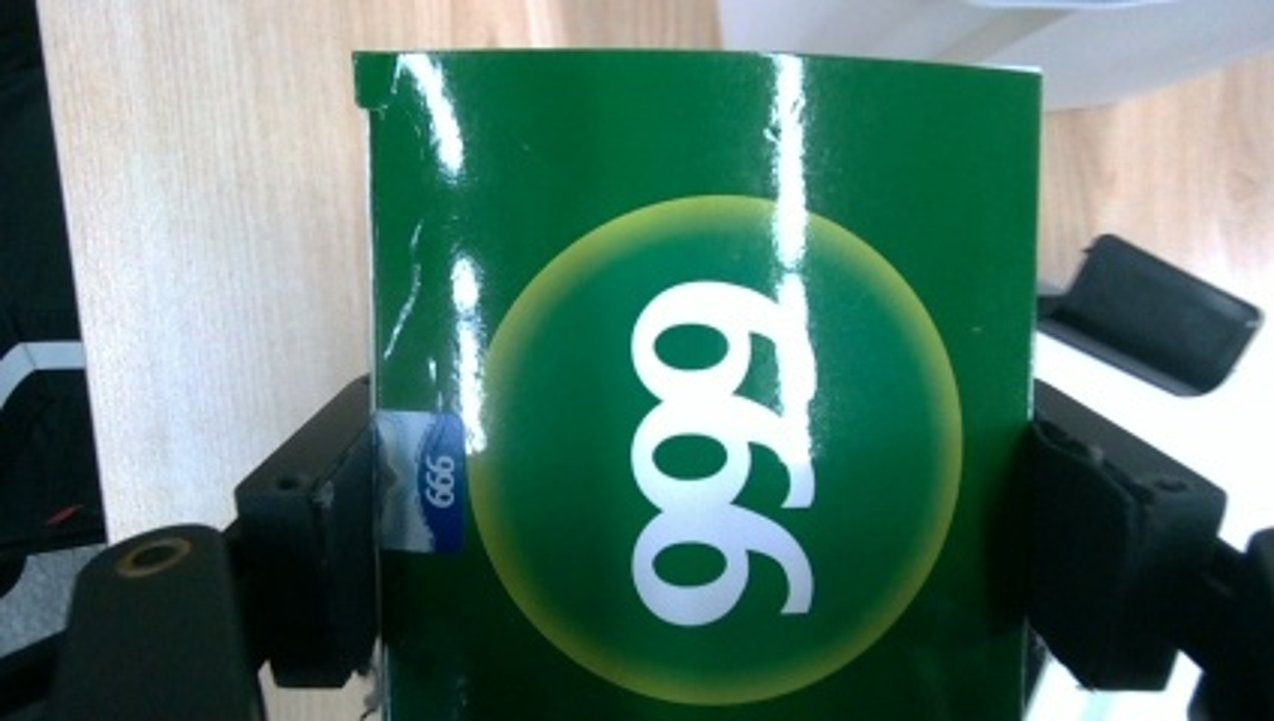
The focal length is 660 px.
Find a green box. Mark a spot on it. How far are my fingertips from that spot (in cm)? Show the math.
Where the fingertips would meet: pixel (687, 398), depth ~ 11.2 cm
Green box: pixel (704, 238), depth ~ 7.3 cm
Forward = object depth - fingertip depth = 7.3 - 11.2 = -3.9 cm
Right of the fingertips ~ -0.1 cm
Down from the fingertips ~ -2.0 cm
Total distance = sqrt(forward**2 + right**2 + down**2) = sqrt((-3.9)**2 + (-0.1)**2 + (-2.0)**2) = 4.4 cm
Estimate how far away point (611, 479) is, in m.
0.075
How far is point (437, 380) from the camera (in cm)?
7.3
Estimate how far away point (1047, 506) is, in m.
0.076
